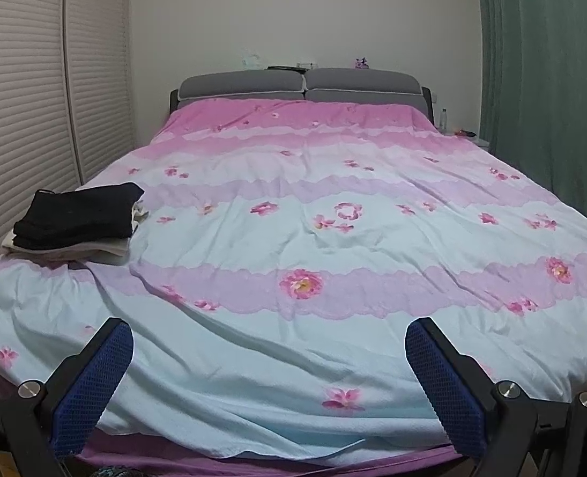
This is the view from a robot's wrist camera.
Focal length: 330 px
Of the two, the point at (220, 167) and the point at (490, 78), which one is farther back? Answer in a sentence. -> Between the point at (490, 78) and the point at (220, 167), the one that lies farther from the camera is the point at (490, 78).
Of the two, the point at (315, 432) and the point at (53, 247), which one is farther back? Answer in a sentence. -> Between the point at (53, 247) and the point at (315, 432), the one that lies farther from the camera is the point at (53, 247).
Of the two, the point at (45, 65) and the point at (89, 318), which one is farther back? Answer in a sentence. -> Between the point at (89, 318) and the point at (45, 65), the one that lies farther from the camera is the point at (45, 65).
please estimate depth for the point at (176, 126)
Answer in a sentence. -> Along the camera's viewing axis, the point at (176, 126) is 1662 mm out.
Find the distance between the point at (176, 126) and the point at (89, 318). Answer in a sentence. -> The point at (89, 318) lies at a distance from the point at (176, 126) of about 1437 mm.
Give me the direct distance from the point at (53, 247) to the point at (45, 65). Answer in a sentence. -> Measured in 3D, the distance from the point at (53, 247) to the point at (45, 65) is 1386 mm.
